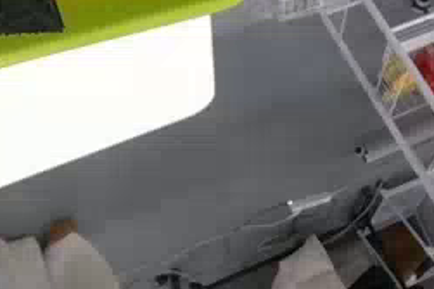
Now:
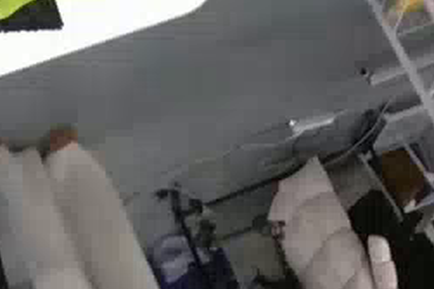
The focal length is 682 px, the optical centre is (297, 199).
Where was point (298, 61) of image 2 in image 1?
[294, 143]
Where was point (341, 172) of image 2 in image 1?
[340, 249]
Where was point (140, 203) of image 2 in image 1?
[140, 288]
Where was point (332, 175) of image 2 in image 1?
[332, 253]
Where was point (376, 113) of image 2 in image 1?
[372, 189]
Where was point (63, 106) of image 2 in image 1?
[63, 197]
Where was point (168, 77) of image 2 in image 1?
[167, 164]
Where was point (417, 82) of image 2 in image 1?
[414, 161]
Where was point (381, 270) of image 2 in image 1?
out of view
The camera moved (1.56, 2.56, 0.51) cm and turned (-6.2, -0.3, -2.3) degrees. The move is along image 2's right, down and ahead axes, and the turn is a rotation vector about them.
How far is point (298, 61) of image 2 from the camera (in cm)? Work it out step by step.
Same point in image 1: (294, 143)
Lens distortion: small
Without the rotation = (294, 143) rotated by (6.2, 0.3, 2.3) degrees = (301, 68)
Parallax in y = 68 - 61 = 7 px, too small to triangulate
Estimated depth: about 276.7 cm
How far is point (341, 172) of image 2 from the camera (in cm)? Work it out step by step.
Same point in image 1: (340, 249)
Lens distortion: small
Without the rotation = (340, 249) rotated by (6.2, 0.3, 2.3) degrees = (343, 177)
Parallax in y = 177 - 172 = 5 px, too small to triangulate
Estimated depth: about 402.9 cm
